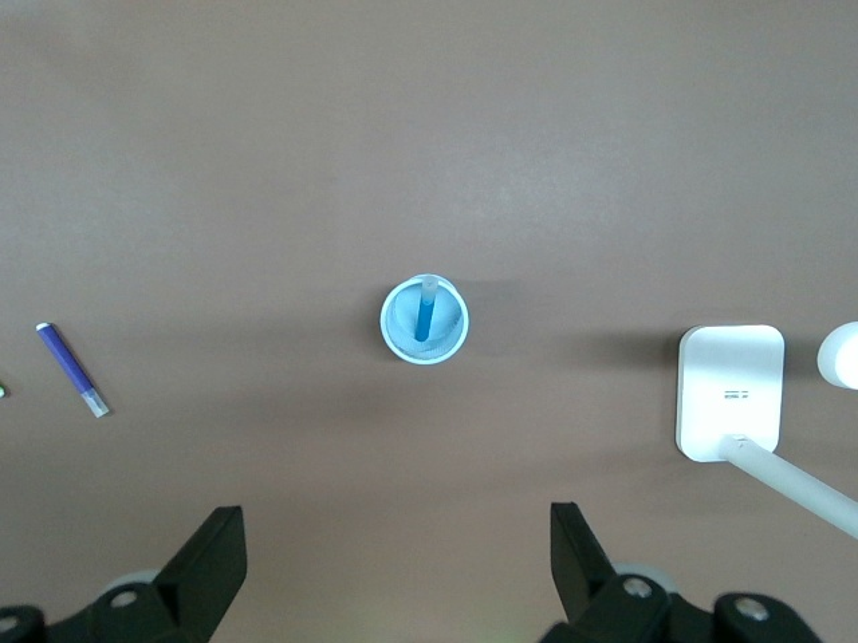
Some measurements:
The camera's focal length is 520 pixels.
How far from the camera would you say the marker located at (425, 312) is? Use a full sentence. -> The range from the camera to the marker located at (425, 312) is 59.0 cm.
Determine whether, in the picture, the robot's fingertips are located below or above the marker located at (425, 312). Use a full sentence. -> The robot's fingertips appear below the marker located at (425, 312) in the picture.
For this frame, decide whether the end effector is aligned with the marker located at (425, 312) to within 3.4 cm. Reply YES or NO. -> YES
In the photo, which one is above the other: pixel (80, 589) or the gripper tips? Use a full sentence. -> The gripper tips appear above pixel (80, 589) in the photo.
